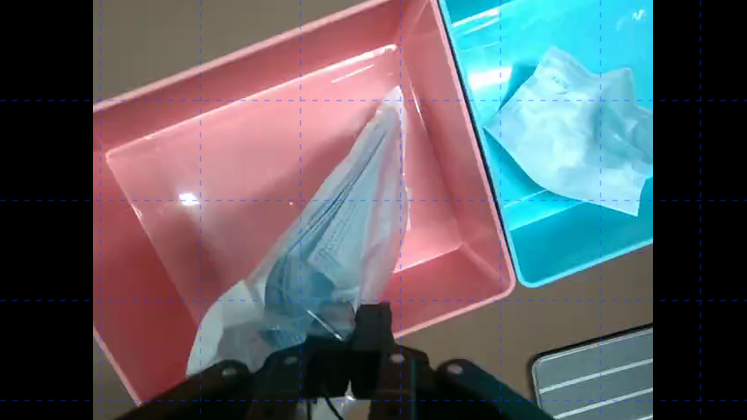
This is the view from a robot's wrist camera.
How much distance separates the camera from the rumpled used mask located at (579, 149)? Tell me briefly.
It's about 33.8 centimeters away.
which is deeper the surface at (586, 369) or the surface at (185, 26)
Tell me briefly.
The surface at (586, 369) lies farther out.
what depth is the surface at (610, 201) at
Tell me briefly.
It's about 32.6 centimeters away.
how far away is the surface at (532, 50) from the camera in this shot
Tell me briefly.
Roughly 33.4 centimeters.
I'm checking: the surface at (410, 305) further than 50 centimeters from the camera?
no
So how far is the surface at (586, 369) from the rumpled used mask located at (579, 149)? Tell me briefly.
Around 27.5 centimeters.
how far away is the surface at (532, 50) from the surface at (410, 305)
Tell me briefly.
My estimate is 27.5 centimeters.
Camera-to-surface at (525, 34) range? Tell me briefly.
It's roughly 33.1 centimeters from the lens.
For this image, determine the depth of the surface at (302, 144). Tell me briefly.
It's about 33.3 centimeters away.
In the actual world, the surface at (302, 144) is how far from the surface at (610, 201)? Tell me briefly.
It's about 30.4 centimeters.
